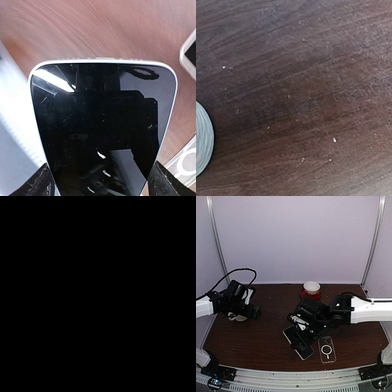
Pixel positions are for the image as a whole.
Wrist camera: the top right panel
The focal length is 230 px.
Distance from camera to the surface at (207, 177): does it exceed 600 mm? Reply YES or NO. NO
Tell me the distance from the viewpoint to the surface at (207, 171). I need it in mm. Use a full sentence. The surface at (207, 171) appears at a camera distance of 239 mm.
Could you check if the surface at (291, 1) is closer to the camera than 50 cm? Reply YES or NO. YES
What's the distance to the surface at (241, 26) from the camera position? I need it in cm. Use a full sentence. The surface at (241, 26) sits 27.9 cm from the camera.
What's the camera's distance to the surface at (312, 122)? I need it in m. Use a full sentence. The range from the camera to the surface at (312, 122) is 0.246 m.
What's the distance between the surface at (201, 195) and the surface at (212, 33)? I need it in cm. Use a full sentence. The vector from the surface at (201, 195) to the surface at (212, 33) has a length of 19.7 cm.
